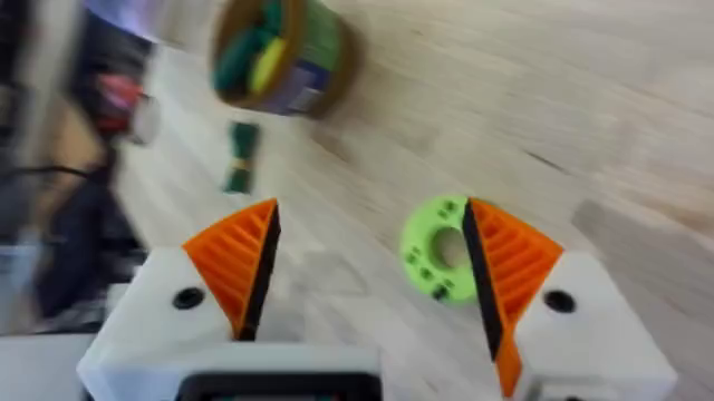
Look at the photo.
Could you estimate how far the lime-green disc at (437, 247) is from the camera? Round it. 35 centimeters
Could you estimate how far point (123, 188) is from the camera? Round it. 87 centimeters
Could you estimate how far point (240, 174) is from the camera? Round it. 55 centimeters
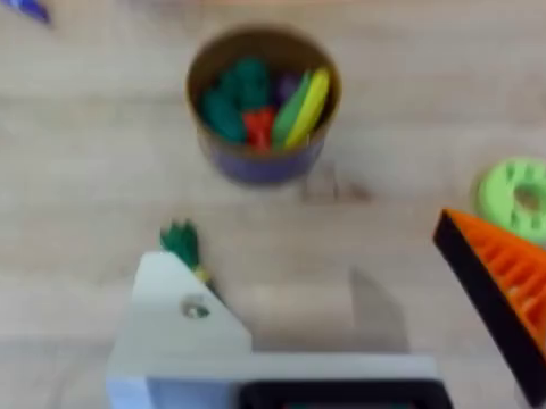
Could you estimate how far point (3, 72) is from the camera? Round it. 48 centimeters
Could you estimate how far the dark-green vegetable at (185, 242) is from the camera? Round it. 40 centimeters
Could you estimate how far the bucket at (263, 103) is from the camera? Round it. 41 centimeters
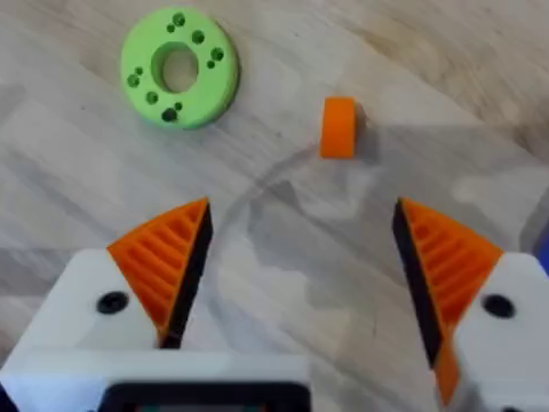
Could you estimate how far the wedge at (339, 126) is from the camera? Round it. 27 centimeters
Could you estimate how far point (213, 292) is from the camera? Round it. 36 centimeters
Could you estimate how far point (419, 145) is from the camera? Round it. 32 centimeters
